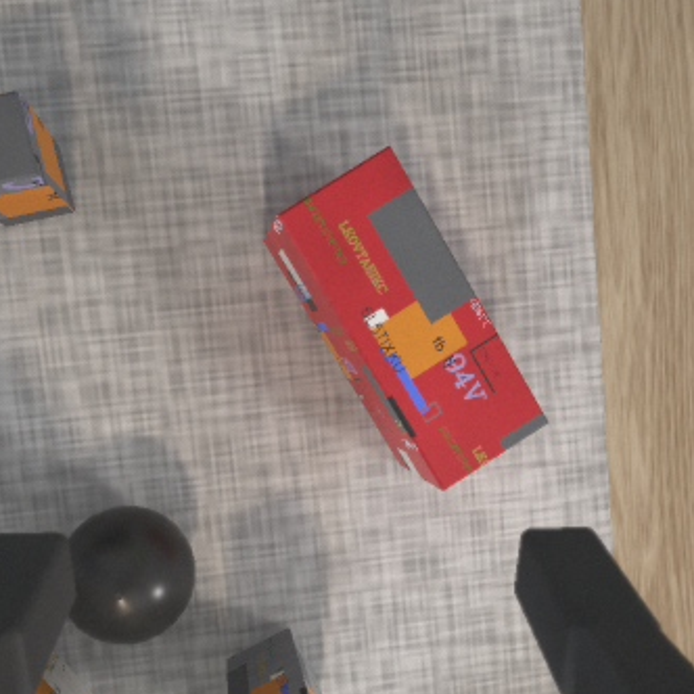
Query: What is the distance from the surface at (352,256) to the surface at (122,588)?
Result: 0.106 m
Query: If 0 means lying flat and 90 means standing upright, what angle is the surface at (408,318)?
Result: 0 deg
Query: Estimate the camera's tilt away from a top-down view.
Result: 10 deg
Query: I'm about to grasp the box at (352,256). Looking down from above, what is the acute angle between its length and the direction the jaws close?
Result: 59 deg
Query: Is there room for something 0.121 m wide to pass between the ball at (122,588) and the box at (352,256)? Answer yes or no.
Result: No
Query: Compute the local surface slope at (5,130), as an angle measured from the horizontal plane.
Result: 0 deg
